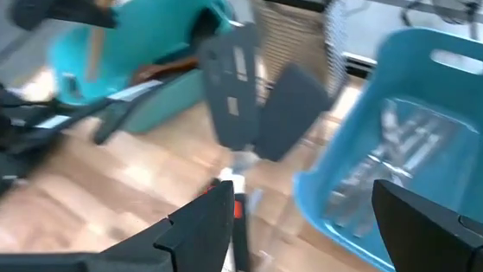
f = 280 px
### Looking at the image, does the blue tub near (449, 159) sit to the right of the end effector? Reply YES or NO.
YES

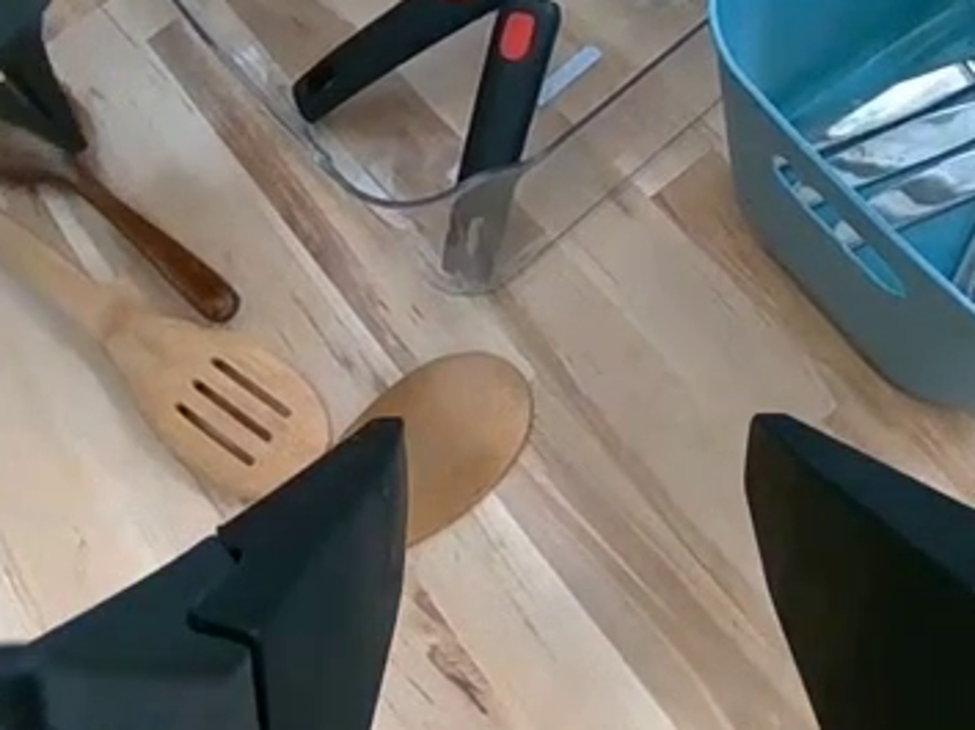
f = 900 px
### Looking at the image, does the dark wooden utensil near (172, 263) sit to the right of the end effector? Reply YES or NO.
NO

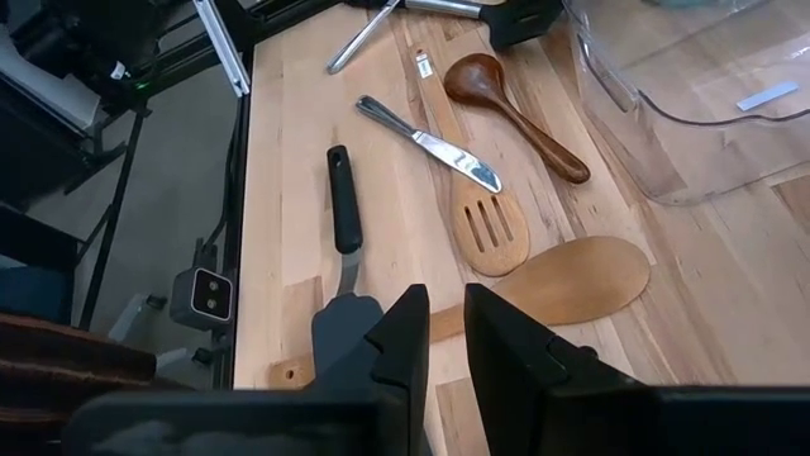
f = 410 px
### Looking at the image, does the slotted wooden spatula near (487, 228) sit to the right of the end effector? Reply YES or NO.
YES

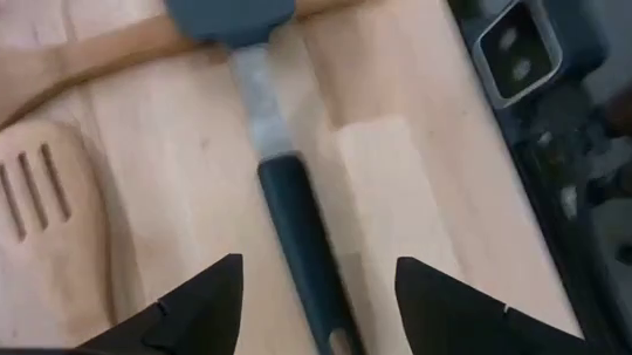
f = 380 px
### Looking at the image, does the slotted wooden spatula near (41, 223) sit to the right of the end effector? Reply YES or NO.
NO

